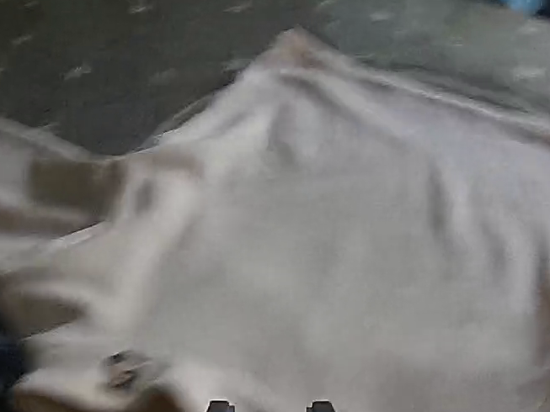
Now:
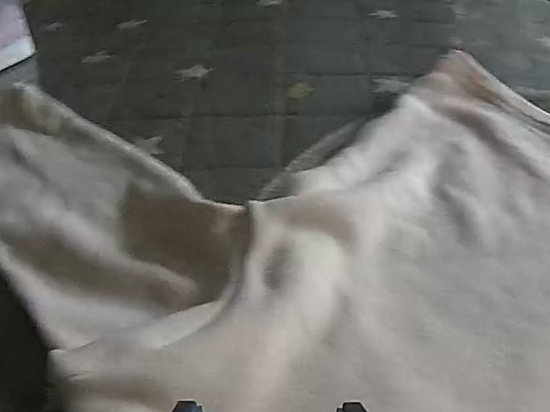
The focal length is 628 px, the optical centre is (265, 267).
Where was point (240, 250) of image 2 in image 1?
[115, 189]
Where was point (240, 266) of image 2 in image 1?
[116, 199]
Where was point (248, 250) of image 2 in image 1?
[121, 188]
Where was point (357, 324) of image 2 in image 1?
[204, 229]
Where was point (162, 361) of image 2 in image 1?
[55, 260]
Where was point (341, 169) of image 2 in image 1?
[193, 127]
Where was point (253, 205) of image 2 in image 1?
[125, 158]
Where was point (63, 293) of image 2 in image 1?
out of view
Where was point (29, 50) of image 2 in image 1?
out of view
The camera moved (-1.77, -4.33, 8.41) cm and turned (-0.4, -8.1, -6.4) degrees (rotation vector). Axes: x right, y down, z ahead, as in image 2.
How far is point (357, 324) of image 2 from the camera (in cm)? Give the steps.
Same point in image 1: (204, 229)
Lens distortion: small
Without the rotation = (204, 229) rotated by (0.4, 8.1, 6.4) degrees = (298, 223)
Shift in y = 223 - 324 = -101 px
Pixels from centre = 223 - 267 = -44 px
Depth = (focal length * move down - pixels from centre * move ahead) / shift = (628 * (-4.33) - (-44) * 8.41) / (-101) = (-2719.24 - (-370.04)) / (-101) = -2349.2 / (-101) = 23.3 cm
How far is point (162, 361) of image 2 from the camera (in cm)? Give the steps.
Same point in image 1: (55, 260)
Lens distortion: too large to triangulate
Depth by eye ~ 20.5 cm
